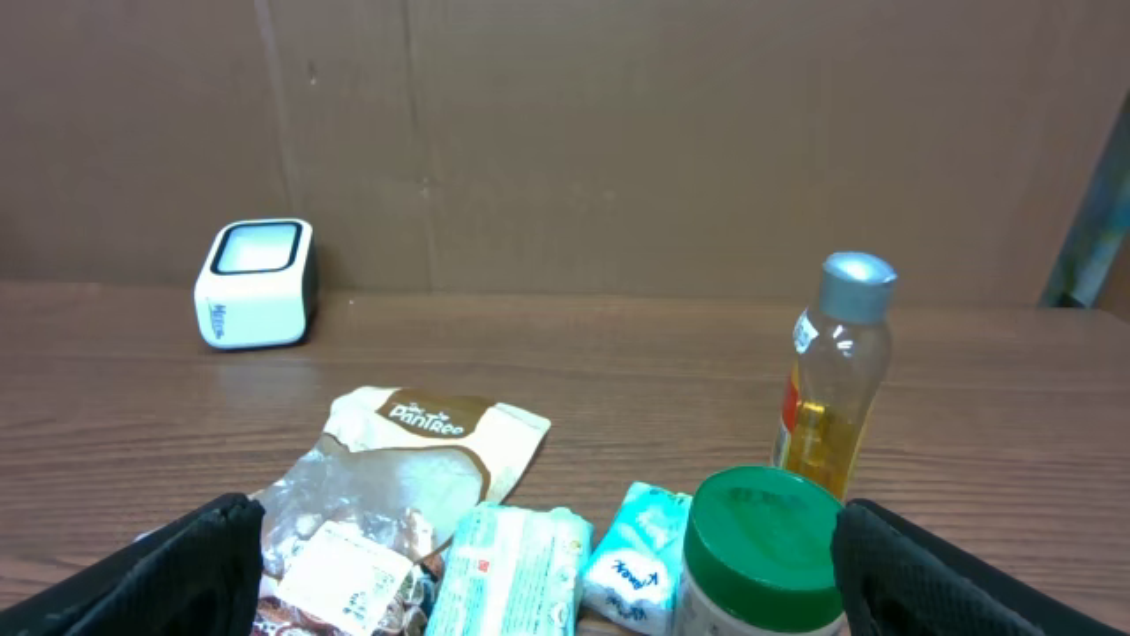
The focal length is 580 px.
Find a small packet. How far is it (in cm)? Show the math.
Pixel: (519, 548)
Opposite edges: (446, 568), (577, 577)
Apparent size = √((577 − 446)² + (577 − 568)²) = 131 px
True size ≈ 6.1 cm
Depth = focal length × true size / apparent size = 580 × 6.1 / 131 = 27.0 cm
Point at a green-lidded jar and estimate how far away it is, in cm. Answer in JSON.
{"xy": [760, 590], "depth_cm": 20.2}
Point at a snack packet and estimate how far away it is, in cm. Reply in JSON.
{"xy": [421, 453], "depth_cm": 35.8}
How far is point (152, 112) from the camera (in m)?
0.587
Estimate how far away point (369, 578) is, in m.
0.265
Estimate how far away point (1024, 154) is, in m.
0.543
